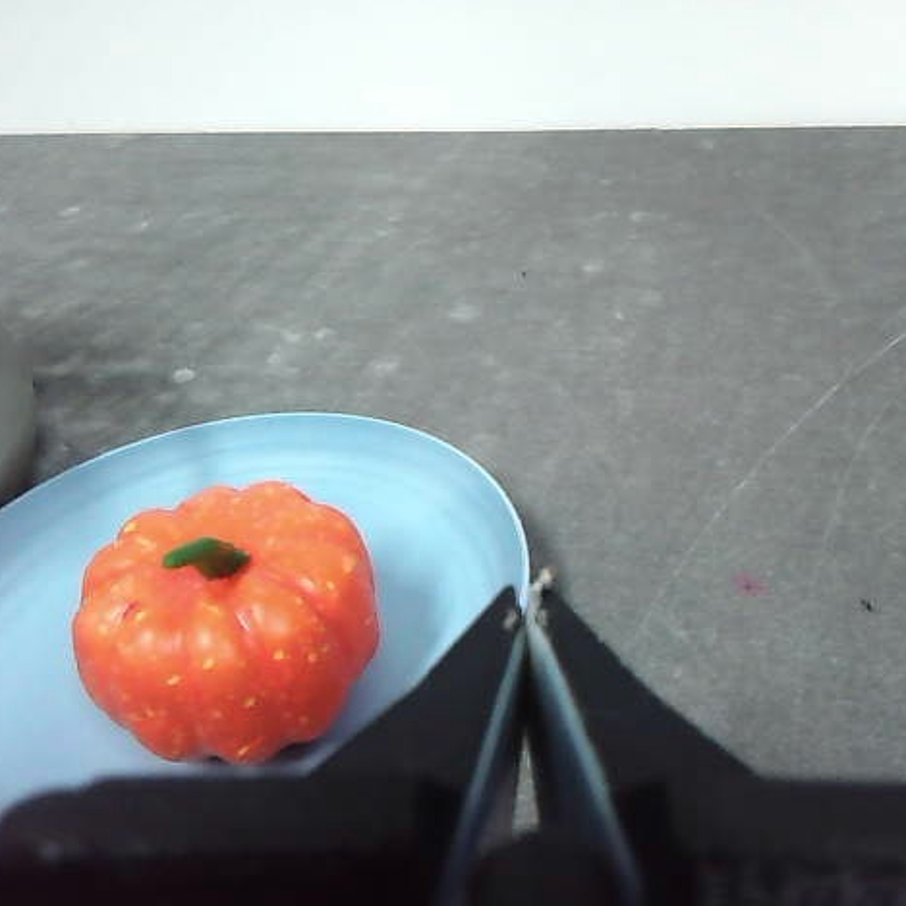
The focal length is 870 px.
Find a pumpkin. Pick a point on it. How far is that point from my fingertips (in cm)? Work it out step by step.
Where the fingertips would meet: at (526, 607), depth ≈ 13.4 cm
Pumpkin: at (226, 624), depth ≈ 21.9 cm
Forward = object depth - fingertip depth = 21.9 - 13.4 = 8.5 cm
Right of the fingertips ≈ -7.5 cm
Down from the fingertips ≈ 2.1 cm
Straight-line distance = sqrt(forward^2 + right^2 + down^2) = sqrt(8.5^2 + (-7.5)^2 + 2.1^2) = 11.5 cm
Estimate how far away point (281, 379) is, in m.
0.423
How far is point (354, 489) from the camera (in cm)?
33.6
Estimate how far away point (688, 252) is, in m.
0.513
